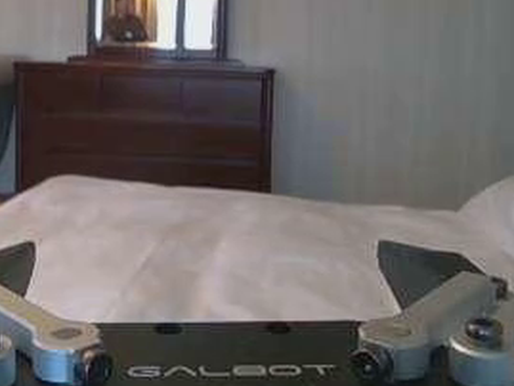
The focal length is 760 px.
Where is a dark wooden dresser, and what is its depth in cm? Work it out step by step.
Pixel: (174, 123)
Opposite edges: (17, 123), (269, 125)
Size in the image = sqrt((269 - 17)^2 + (125 - 123)^2) = 252 px
Real size ≈ 107.1 cm
Distance = focal length * real size / size in the image = 760 * 107.1 / 252 = 323.0 cm
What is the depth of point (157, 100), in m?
3.157
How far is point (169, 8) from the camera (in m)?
3.543
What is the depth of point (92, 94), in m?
3.190
